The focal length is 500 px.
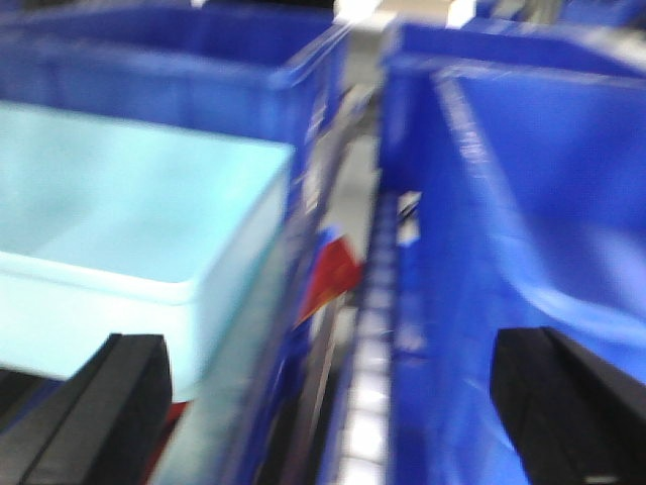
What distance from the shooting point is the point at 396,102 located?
62.8 cm

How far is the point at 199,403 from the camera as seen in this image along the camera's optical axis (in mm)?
303

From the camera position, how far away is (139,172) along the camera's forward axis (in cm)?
49.1

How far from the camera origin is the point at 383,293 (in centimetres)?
49.0

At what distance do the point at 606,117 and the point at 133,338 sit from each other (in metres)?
0.574

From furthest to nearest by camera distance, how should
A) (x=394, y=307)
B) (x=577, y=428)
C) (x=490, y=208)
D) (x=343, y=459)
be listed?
(x=394, y=307) > (x=343, y=459) > (x=490, y=208) > (x=577, y=428)

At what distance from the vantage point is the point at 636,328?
8.12 inches

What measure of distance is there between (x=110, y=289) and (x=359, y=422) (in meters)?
0.192

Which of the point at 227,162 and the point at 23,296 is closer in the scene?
the point at 23,296

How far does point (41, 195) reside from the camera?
500 mm

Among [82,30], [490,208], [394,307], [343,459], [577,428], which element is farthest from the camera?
[82,30]

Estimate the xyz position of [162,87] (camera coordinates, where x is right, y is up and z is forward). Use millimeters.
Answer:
(-153, 132, 478)

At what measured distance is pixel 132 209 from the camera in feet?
1.651

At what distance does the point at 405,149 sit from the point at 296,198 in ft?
0.681

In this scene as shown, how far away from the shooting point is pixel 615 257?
0.528 metres

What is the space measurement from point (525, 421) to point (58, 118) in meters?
0.501

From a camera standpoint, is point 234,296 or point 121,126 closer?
point 234,296

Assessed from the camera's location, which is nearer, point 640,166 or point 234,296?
point 234,296

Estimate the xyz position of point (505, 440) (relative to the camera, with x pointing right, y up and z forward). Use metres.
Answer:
(0.081, -0.095, 0.223)

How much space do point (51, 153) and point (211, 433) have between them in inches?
13.39

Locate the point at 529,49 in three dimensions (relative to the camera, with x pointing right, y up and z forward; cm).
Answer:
(35.0, 30.0, 85.3)

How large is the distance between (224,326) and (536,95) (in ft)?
1.375

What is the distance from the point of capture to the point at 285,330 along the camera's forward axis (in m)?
0.397
